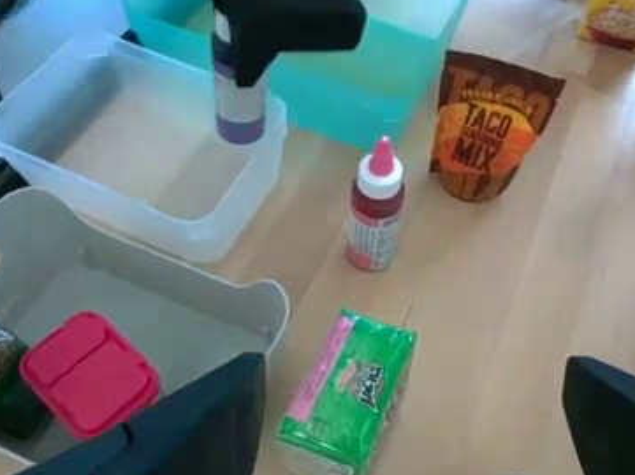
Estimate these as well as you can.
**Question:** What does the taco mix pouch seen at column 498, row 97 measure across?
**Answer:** 2.7 in

